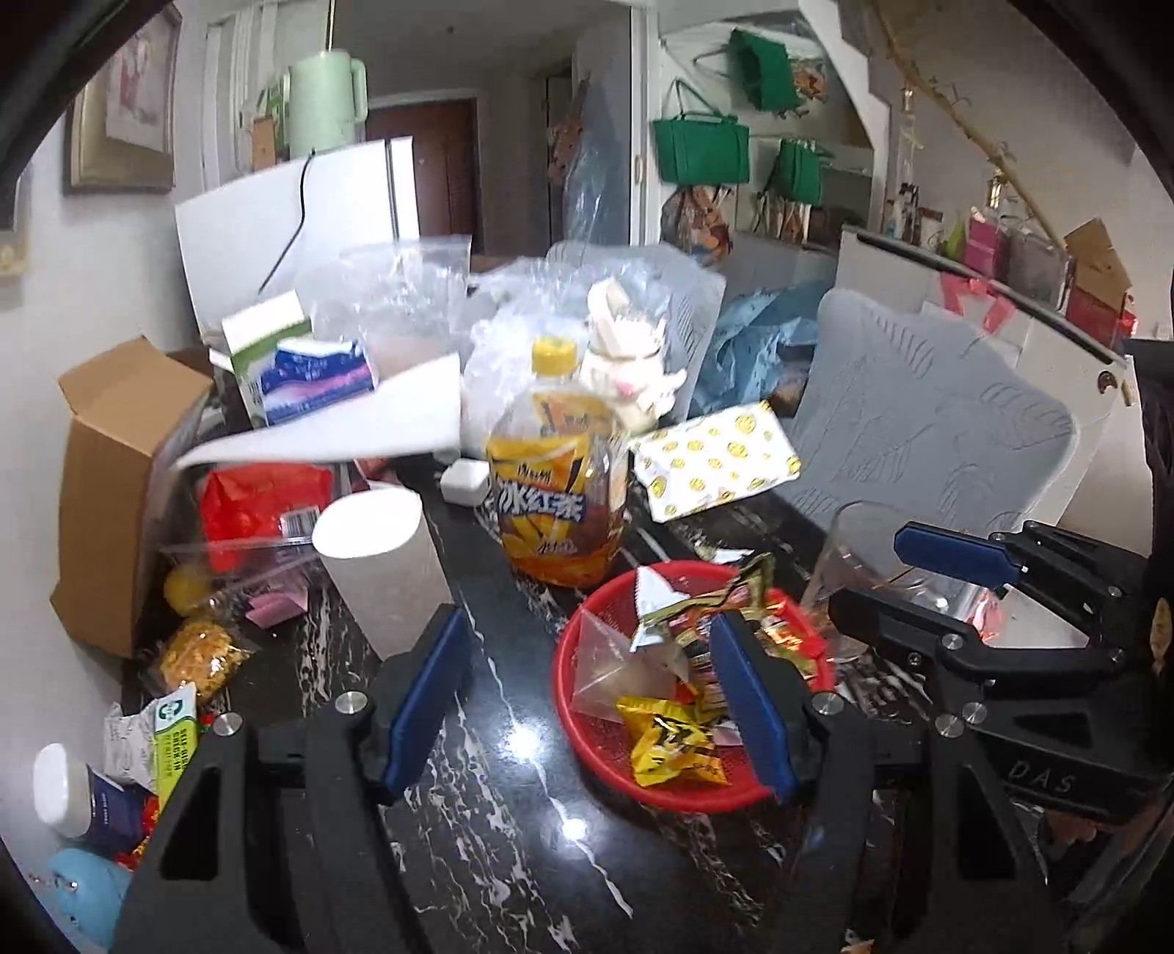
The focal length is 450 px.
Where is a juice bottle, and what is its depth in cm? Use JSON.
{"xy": [556, 452], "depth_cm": 29.3}
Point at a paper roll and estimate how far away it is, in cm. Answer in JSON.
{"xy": [373, 541], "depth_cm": 24.4}
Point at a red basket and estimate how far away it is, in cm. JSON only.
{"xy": [601, 743], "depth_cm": 23.0}
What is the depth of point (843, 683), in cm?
29.3
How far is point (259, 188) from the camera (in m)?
0.518
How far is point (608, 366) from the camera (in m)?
0.476
